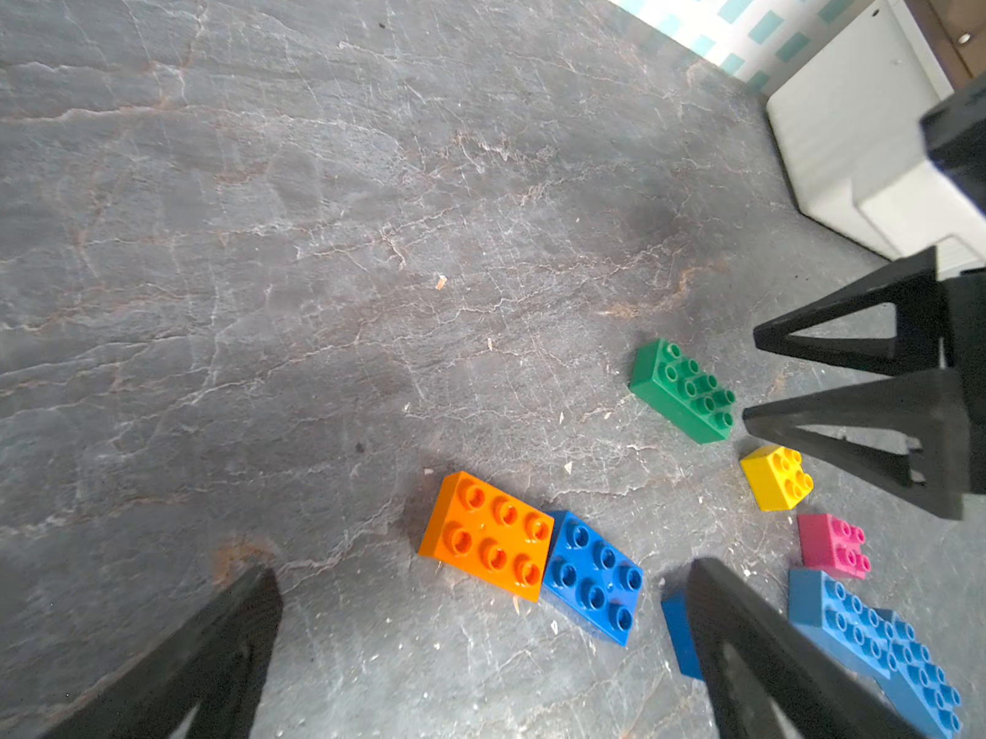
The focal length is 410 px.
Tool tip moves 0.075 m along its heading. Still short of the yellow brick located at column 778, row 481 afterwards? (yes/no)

yes

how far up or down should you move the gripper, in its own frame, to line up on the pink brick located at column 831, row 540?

0.129 m down

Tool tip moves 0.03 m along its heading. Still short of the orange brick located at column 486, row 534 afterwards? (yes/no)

yes

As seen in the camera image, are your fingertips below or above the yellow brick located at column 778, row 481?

below

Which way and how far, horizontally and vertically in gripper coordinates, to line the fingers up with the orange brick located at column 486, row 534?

0.004 m right, then 0.043 m down

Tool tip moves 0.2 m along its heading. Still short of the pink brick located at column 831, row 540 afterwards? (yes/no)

no

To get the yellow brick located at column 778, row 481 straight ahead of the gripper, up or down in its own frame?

down

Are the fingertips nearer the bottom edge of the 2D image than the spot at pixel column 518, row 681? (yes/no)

no

